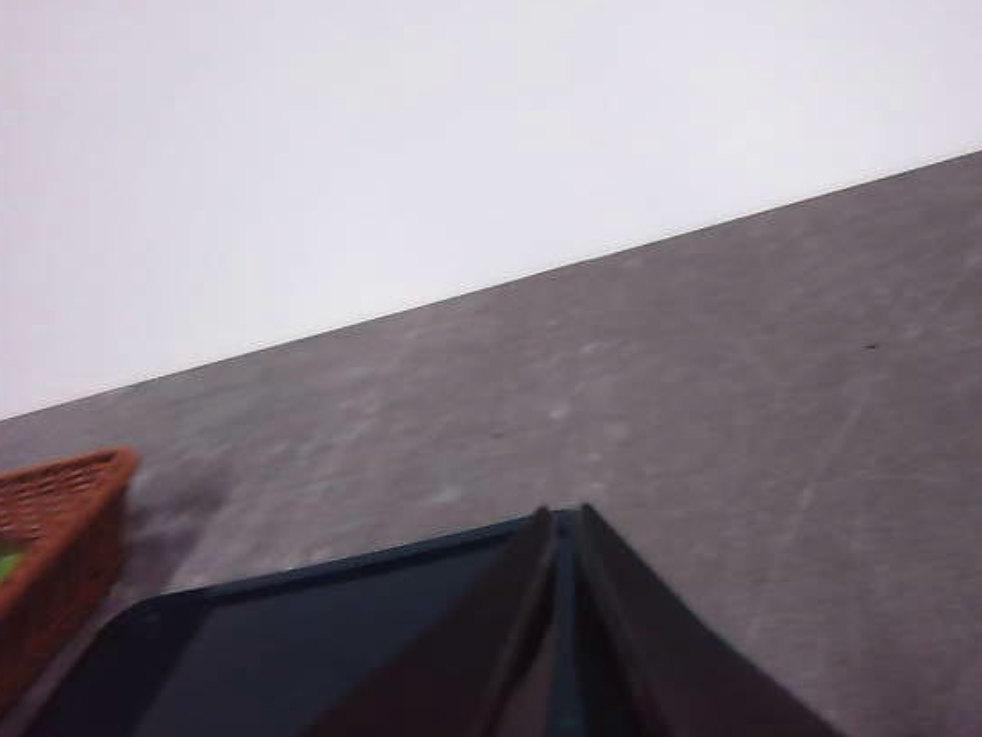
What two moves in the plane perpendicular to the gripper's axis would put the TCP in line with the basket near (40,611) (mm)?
In the gripper frame, pointing the fingers straight at the basket near (40,611) calls for a shift of 259 mm left and 200 mm down.

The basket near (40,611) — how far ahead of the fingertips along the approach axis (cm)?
Only counting the approach direction, the basket near (40,611) is forward of the fingertip plane by 22.0 cm.

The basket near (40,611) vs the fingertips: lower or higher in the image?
The basket near (40,611) is lower in the image.

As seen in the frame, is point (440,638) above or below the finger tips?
In the frame, point (440,638) is below the finger tips.

